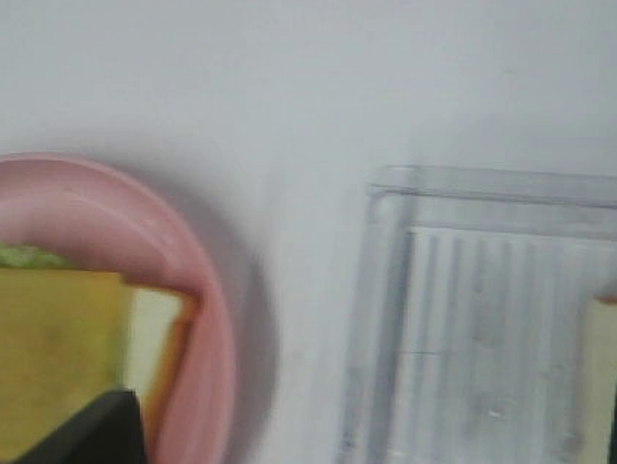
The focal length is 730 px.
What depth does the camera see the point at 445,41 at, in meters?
0.347 meters
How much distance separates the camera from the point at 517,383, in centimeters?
31.6 centimeters
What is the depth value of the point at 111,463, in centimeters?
10.7 centimeters
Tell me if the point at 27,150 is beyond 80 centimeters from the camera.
no
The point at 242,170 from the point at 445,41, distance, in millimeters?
114 millimeters
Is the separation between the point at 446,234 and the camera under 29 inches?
yes
